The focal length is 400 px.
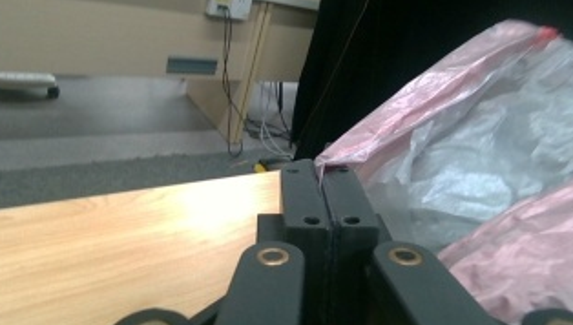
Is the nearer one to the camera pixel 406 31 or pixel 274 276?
pixel 274 276

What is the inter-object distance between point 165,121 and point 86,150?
446 mm

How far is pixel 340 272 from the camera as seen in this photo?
8.3cm

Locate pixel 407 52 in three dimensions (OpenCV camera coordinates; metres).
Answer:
(0.455, -0.415, 1.515)

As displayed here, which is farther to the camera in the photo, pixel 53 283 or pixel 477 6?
pixel 477 6

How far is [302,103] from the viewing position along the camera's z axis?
5.333 feet

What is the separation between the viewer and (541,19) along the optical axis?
1.13 metres

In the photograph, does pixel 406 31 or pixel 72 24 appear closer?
pixel 72 24

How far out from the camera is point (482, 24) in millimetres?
1273

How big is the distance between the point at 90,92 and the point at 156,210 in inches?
68.15

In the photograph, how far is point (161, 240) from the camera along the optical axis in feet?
1.42

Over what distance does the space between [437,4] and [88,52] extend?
3.960 feet

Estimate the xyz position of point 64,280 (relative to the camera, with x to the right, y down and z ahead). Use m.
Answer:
(-0.205, 0.109, 0.354)

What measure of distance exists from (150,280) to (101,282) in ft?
0.15

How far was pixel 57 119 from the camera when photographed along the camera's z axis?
1653 mm

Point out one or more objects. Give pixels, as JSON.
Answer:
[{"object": "bag", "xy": [526, 136]}]

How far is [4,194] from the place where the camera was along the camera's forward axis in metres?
1.22

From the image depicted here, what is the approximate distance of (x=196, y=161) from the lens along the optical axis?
65.94 inches
